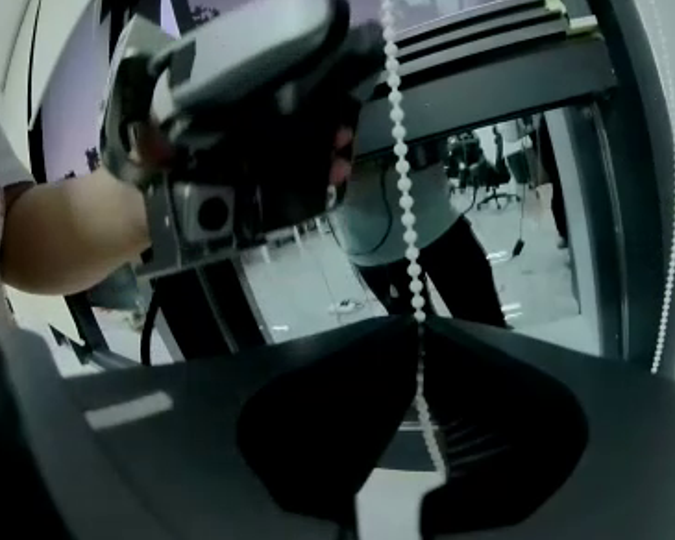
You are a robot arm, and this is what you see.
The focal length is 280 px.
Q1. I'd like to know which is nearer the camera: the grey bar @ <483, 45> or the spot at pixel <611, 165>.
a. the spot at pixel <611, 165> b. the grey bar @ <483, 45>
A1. b

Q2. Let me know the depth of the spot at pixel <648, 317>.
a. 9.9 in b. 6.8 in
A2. a

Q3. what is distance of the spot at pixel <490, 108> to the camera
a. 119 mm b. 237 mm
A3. b

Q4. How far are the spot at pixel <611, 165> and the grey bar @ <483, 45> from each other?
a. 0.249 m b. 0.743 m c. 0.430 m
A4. a

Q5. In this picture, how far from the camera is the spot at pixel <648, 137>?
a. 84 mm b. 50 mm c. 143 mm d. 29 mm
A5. c

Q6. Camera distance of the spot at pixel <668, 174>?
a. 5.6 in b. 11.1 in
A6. a

